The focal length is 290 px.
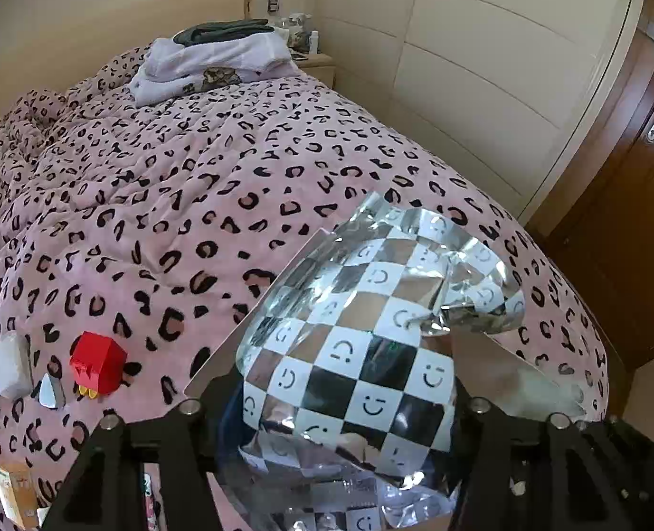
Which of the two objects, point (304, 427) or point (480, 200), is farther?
point (480, 200)

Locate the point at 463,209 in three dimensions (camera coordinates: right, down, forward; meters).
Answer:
(0.221, -0.091, 0.431)

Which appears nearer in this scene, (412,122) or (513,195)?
(513,195)

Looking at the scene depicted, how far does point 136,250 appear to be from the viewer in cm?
33.5

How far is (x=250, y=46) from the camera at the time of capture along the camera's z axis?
67.4cm

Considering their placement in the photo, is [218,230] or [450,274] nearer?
[450,274]

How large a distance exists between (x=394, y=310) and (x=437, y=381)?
0.074ft

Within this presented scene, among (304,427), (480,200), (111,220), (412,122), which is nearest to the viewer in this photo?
(304,427)

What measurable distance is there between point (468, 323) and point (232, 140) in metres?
0.548

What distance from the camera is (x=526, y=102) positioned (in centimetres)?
67.5

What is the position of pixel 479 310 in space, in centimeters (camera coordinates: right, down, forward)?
(4.9, 1.4, 8.3)

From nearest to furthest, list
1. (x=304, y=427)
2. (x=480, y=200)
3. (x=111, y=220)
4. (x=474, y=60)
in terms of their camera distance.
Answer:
(x=304, y=427)
(x=111, y=220)
(x=480, y=200)
(x=474, y=60)

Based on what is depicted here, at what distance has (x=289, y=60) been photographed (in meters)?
0.753

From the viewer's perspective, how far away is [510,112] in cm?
74.9

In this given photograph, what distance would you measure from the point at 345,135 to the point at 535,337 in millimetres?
497

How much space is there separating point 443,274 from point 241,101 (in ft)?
2.475

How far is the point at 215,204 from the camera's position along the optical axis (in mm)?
399

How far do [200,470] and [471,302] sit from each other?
88 mm

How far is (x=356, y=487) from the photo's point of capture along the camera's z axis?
6.7 centimetres

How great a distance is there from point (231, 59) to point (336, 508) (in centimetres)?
95.5

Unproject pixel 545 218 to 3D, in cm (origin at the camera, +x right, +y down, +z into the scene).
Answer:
(108.6, -24.2, 114.1)

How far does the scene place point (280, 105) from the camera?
634mm

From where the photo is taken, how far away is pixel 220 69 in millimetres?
682
